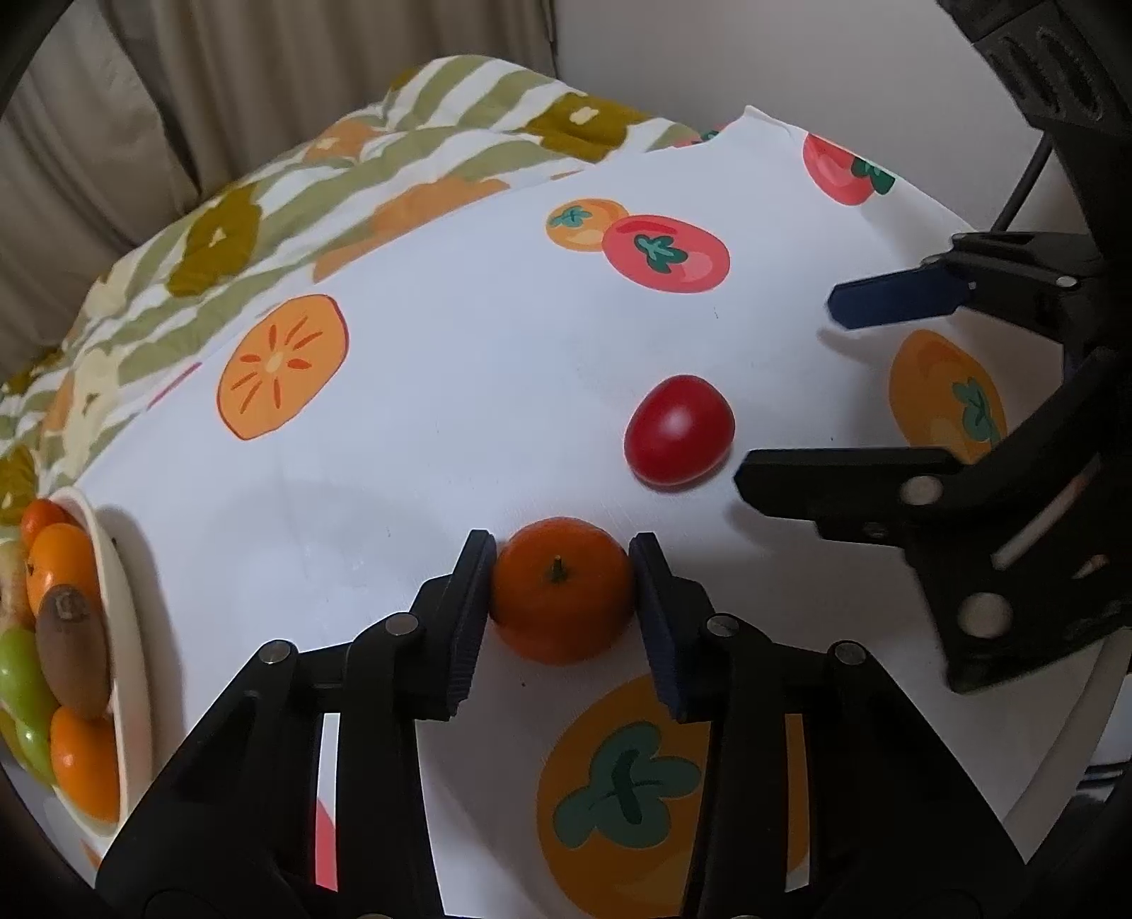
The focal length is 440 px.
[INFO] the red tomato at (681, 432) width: 3.6 cm
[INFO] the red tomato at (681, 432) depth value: 12.2 cm
